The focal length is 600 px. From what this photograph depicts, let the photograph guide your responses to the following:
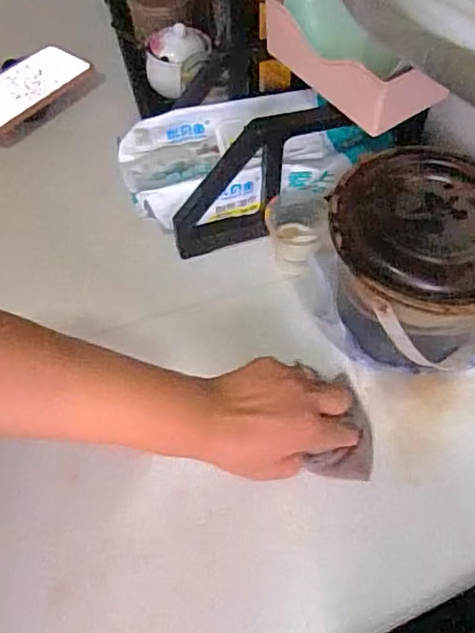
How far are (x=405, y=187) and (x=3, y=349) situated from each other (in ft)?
1.032

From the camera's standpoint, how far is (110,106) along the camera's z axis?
0.780m

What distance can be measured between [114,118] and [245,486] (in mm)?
502

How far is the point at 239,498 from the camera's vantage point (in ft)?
1.684

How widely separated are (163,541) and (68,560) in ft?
0.224

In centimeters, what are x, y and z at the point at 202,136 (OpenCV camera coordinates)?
(-3.5, -19.3, 61.9)

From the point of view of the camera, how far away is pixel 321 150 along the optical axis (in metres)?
0.593

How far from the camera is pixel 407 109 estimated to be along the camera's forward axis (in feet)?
1.640

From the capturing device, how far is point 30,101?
0.724m

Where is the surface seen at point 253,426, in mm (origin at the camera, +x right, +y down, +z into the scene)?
(15, 75, 456)

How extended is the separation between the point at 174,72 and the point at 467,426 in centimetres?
51.1

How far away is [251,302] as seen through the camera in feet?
1.969

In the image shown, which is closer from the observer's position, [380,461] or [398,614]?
[398,614]

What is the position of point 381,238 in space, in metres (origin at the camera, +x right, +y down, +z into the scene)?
(0.114, -0.062, 0.452)

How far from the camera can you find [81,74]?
73.4 centimetres

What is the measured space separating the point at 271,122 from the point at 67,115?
372 mm

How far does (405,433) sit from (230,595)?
0.610 feet

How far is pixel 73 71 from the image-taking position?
2.412 ft

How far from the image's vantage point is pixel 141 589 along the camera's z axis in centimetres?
48.9
